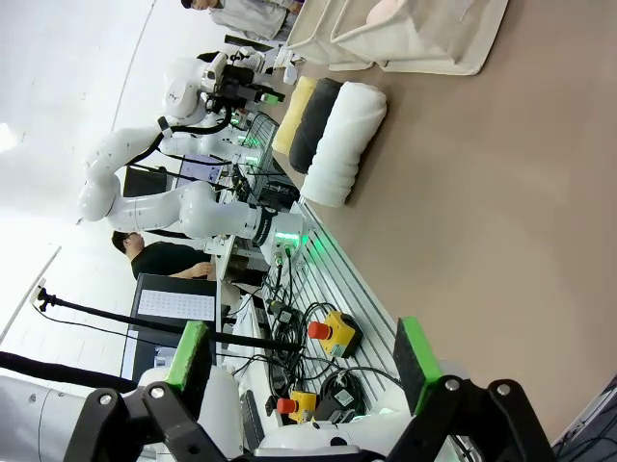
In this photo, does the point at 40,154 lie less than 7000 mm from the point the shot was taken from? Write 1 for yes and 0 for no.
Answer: 1
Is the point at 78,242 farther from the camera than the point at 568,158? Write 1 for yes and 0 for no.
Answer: 1
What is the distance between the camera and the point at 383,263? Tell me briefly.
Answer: 471 mm from the camera.
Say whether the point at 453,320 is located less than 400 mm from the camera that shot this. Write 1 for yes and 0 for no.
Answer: 1
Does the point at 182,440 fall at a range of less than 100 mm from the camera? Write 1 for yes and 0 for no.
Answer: 1
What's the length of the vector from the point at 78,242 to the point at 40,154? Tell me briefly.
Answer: Best guess: 1530 mm.
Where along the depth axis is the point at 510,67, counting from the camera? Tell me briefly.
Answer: Depth: 315 mm.
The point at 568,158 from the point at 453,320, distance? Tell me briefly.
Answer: It comes to 197 mm.
